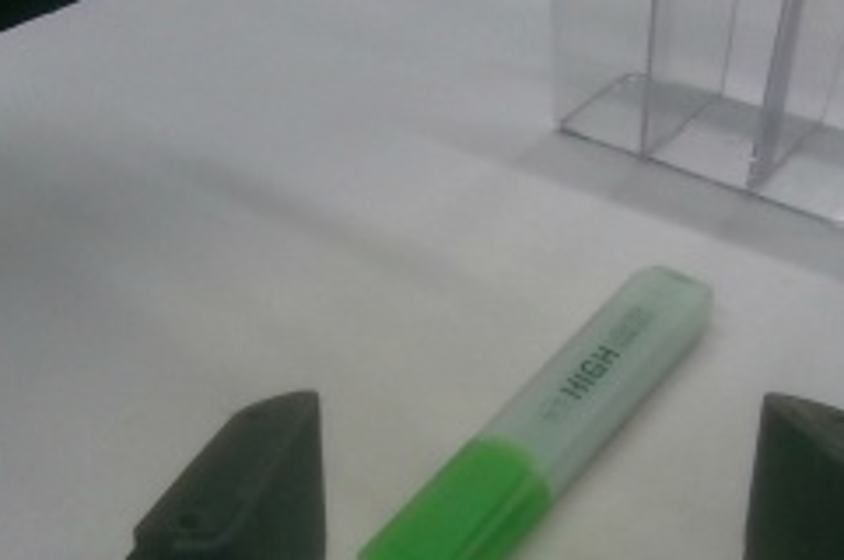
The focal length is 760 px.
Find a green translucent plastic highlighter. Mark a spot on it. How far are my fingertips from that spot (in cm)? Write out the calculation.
Where the fingertips would meet: at (528, 436), depth ≈ 11.2 cm
Green translucent plastic highlighter: at (467, 519), depth ≈ 16.6 cm
Forward = object depth − fingertip depth = 16.6 − 11.2 = 5.4 cm
Right of the fingertips ≈ -0.9 cm
Down from the fingertips ≈ 2.1 cm
Total distance = √(forward² + right² + down²) = √(5.4² + (-0.9)² + 2.1²) = 5.9 cm
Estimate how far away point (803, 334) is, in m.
0.21
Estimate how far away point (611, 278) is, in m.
0.24
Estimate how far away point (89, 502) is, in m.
0.19
